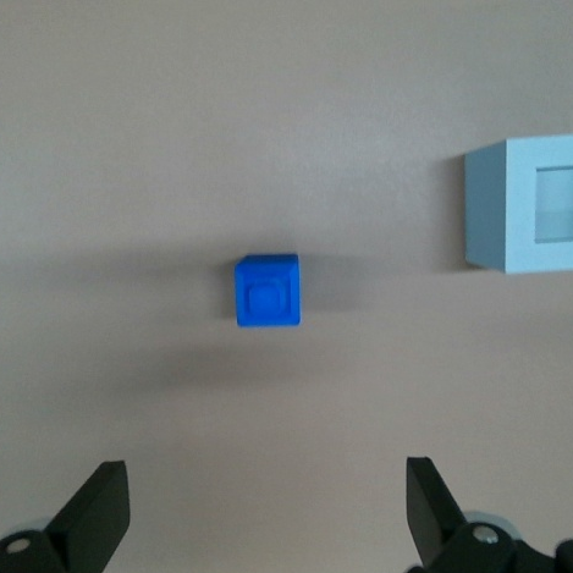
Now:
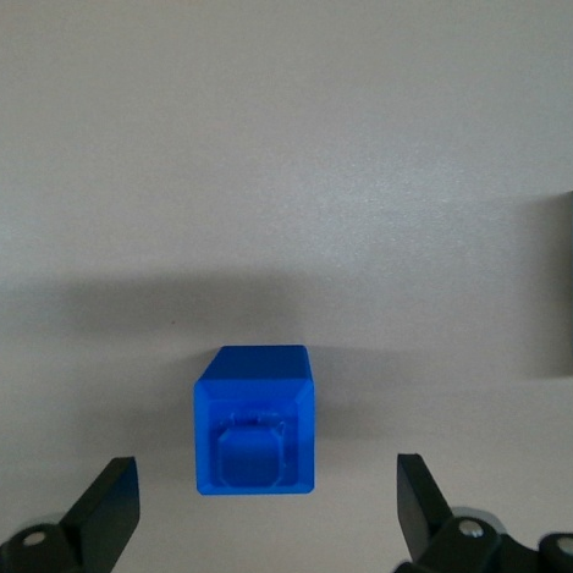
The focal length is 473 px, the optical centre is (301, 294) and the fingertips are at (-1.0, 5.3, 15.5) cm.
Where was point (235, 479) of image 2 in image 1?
[258, 313]
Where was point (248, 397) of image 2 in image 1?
[263, 273]
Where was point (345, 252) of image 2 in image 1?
[320, 195]
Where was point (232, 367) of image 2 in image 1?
[255, 258]
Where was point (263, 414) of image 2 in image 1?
[272, 280]
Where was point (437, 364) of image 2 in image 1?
[380, 265]
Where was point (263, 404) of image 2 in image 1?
[271, 274]
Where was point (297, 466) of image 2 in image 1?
[291, 308]
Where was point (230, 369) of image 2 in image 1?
[253, 259]
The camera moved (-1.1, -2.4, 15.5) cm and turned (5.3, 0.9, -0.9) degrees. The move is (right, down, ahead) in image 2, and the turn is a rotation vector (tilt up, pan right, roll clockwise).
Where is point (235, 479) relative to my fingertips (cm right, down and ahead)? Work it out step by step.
Same point in image 1: (258, 313)
Lens distortion: small
With the camera's turn undone = (258, 313) rotated by (-5.3, -0.9, 0.9) degrees = (249, 356)
Disparity in y = 356 - 479 = -123 px
Pixels from centre = 356 - 294 = 62 px
Depth = (focal length · move down - pixels from centre · move ahead) / disparity = (473 · (-2.4) - 62 · 15.5) / (-123) = (-1135.2 - 961) / (-123) = -2096.2 / (-123) = 17.0 cm
Right of the camera = (x - centre x) · depth / focal length = (235 - 301) · 17.0 / 473 = -2.4 cm
Down from the camera = (y - centre y) · depth / focal length = (479 - 294) · 17.0 / 473 = 6.6 cm
From the fingertips = (right, down, depth) - fingertips = (-2.4, 6.6, 17.0) - (-1.0, 5.3, 15.5) = (-1.4, 1.3, 1.5) cm
Between the fingers? maybe
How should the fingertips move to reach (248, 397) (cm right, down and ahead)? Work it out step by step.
Same point in image 1: (263, 273)
Lens distortion: small
With the camera's turn undone = (263, 273) rotated by (-5.3, -0.9, 0.9) degrees = (255, 316)
Disparity in y = 316 - 397 = -81 px
Pixels from centre = 316 - 294 = 22 px
Depth = (focal length · move down - pixels from centre · move ahead) / disparity = (473 · (-2.4) - 22 · 15.5) / (-81) = (-1135.2 - 341) / (-81) = -1476.2 / (-81) = 18.2 cm
Right of the camera = (x - centre x) · depth / focal length = (248 - 301) · 18.2 / 473 = -2.0 cm
Down from the camera = (y - centre y) · depth / focal length = (397 - 294) · 18.2 / 473 = 4.0 cm
From the fingertips = (right, down, depth) - fingertips = (-2.0, 4.0, 18.2) - (-1.0, 5.3, 15.5) = (-1.0, -1.3, 2.7) cm
Between the fingers? no
